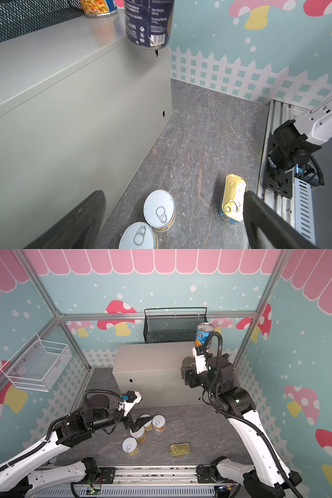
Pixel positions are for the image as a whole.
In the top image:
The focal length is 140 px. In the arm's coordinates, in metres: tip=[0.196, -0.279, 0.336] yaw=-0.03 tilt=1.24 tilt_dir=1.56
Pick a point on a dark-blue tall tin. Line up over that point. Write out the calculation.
Dark-blue tall tin: pixel (149, 24)
Where the gripper would land: (179, 247)
Offset right in the image ~ -0.026 m
Offset up in the image ~ 0.205 m
Image right, in the arm's axes = (cos(yaw), sin(yaw)) = (cos(-0.03), sin(-0.03)) = (1.000, -0.030)
Image up, in the arm's axes = (-sin(yaw), cos(yaw)) = (0.030, 1.000)
Move = offset right * image right + offset up * image up = -0.026 * (1.000, -0.030) + 0.205 * (0.030, 1.000) = (-0.020, 0.206) m
New position = tip + move = (0.196, -0.279) + (-0.020, 0.206) = (0.176, -0.073) m
Distance to move = sqrt((-0.020)**2 + 0.206**2) = 0.207 m
Lined up to begin with (within 0.02 m)? 0.207 >= 0.02, so no
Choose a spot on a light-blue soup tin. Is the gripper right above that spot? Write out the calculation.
Light-blue soup tin: pixel (99, 8)
Where the gripper would land: (179, 247)
Offset right in the image ~ -0.167 m
Offset up in the image ~ 0.385 m
Image right, in the arm's axes = (cos(yaw), sin(yaw)) = (cos(-0.03), sin(-0.03)) = (1.000, -0.030)
Image up, in the arm's axes = (-sin(yaw), cos(yaw)) = (0.030, 1.000)
Move = offset right * image right + offset up * image up = -0.167 * (1.000, -0.030) + 0.385 * (0.030, 1.000) = (-0.155, 0.390) m
New position = tip + move = (0.196, -0.279) + (-0.155, 0.390) = (0.041, 0.111) m
Distance to move = sqrt((-0.155)**2 + 0.390**2) = 0.420 m
Lined up (within 0.02 m)? 0.420 >= 0.02, so no
